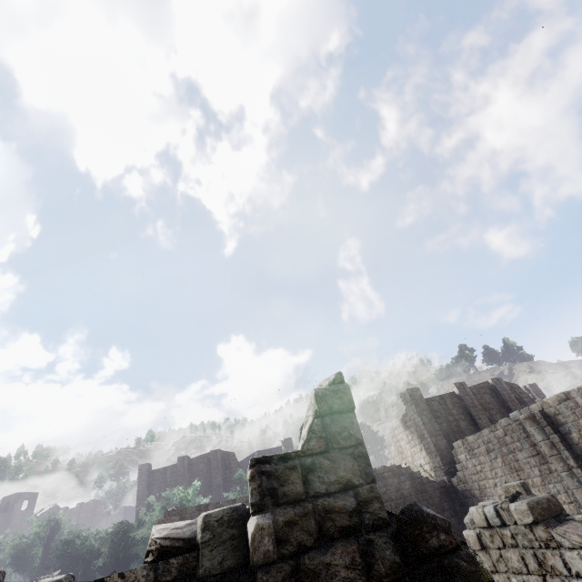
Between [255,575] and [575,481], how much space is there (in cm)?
1805

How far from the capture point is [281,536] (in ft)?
8.47

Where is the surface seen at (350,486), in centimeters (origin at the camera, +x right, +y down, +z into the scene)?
(60, 197, 293)

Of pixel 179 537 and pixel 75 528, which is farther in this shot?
pixel 75 528

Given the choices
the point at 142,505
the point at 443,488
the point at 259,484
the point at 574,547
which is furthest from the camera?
the point at 142,505

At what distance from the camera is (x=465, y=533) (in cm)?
763

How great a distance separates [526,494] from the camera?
6531 mm

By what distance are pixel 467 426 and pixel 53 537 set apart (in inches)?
2309

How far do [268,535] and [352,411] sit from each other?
4.83 ft

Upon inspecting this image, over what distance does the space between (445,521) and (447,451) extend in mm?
24118

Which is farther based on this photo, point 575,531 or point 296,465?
point 575,531

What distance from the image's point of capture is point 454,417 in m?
24.9

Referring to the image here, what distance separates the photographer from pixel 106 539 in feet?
82.3

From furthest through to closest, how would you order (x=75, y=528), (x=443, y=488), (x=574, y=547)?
1. (x=75, y=528)
2. (x=443, y=488)
3. (x=574, y=547)

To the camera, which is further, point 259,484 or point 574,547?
point 574,547

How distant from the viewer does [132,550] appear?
86.6 ft

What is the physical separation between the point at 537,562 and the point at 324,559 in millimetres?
6657

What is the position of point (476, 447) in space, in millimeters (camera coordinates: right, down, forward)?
(11932, 10065, 18672)

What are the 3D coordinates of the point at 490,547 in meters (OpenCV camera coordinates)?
(4.78, 6.15, 6.96)

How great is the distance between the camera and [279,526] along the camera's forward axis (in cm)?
262

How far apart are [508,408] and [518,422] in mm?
13060

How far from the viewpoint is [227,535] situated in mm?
2723

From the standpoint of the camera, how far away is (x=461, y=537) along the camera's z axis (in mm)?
19359
